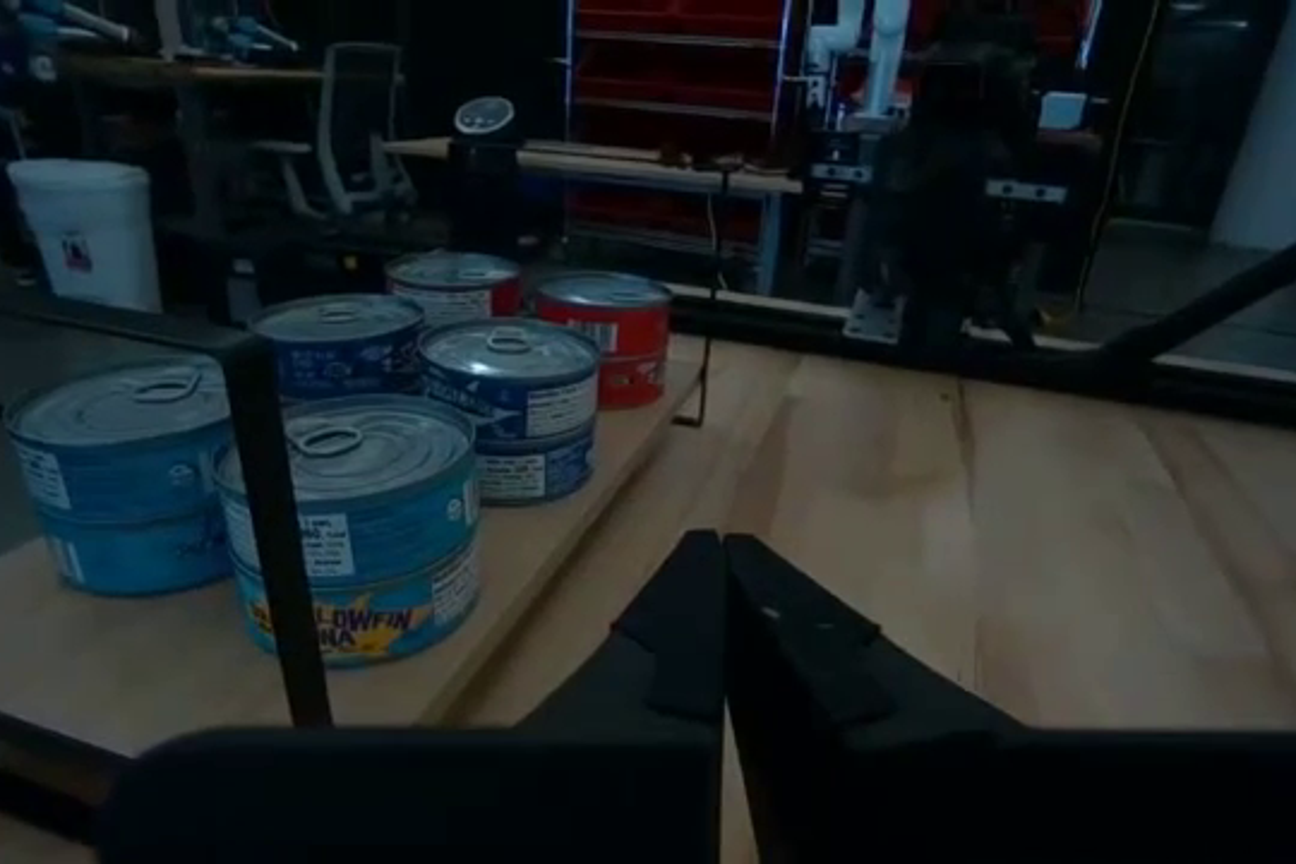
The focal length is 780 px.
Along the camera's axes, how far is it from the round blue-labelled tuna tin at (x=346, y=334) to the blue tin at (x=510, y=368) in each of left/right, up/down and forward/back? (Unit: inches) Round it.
3 in right, 1 in down, 1 in back
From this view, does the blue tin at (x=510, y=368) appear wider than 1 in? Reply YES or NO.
YES
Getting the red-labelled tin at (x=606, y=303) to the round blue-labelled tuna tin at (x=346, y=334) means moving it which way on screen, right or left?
left
